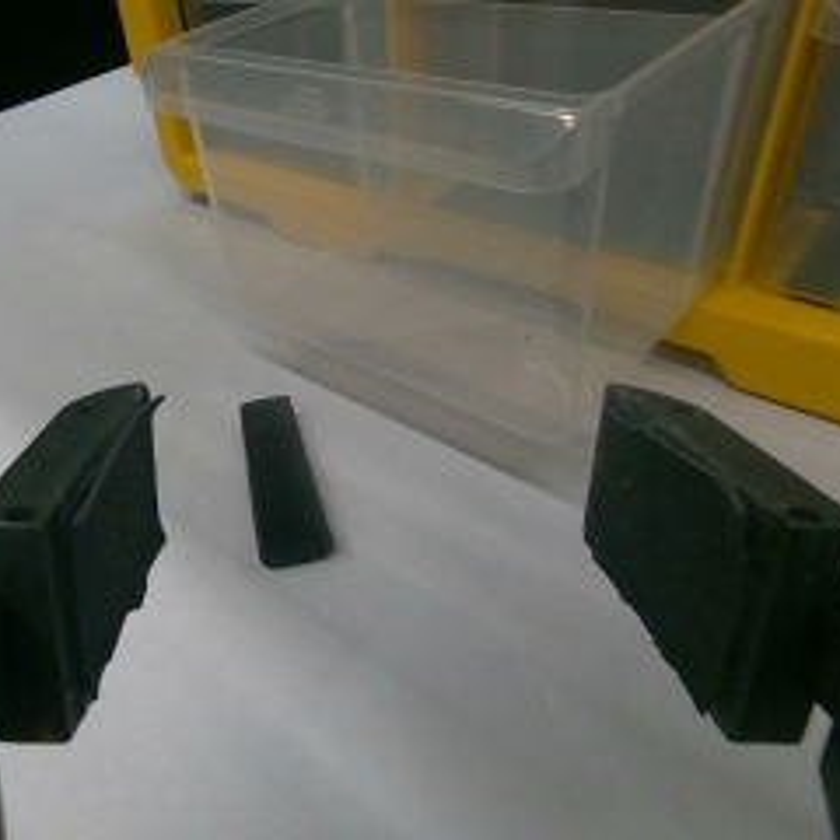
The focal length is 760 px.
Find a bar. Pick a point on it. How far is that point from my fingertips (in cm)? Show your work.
Where the fingertips would meet: pixel (374, 464), depth ≈ 11.2 cm
Bar: pixel (285, 477), depth ≈ 20.1 cm
Forward = object depth - fingertip depth = 20.1 - 11.2 = 8.9 cm
Right of the fingertips ≈ -1.6 cm
Down from the fingertips ≈ 0.9 cm
Distance = √(forward² + right² + down²) = √(8.9² + (-1.6)² + 0.9²) = 9.1 cm
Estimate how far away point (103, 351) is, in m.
0.274
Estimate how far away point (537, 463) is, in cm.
20.7
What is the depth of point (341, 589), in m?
0.181
